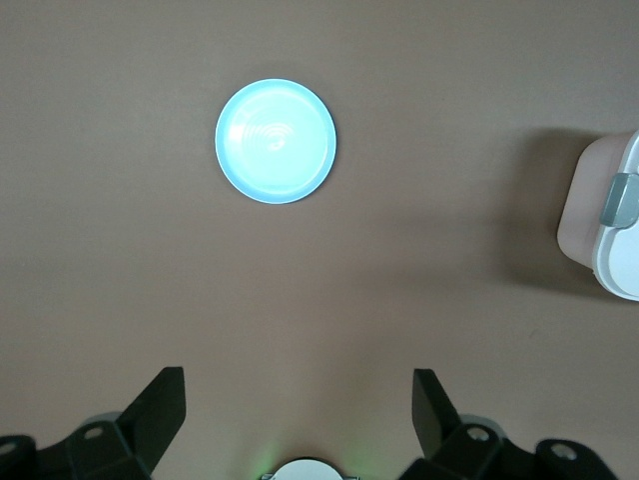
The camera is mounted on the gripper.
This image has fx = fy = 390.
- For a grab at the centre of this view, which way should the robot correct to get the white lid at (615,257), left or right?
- Right.
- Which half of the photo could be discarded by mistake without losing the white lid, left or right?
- Left.
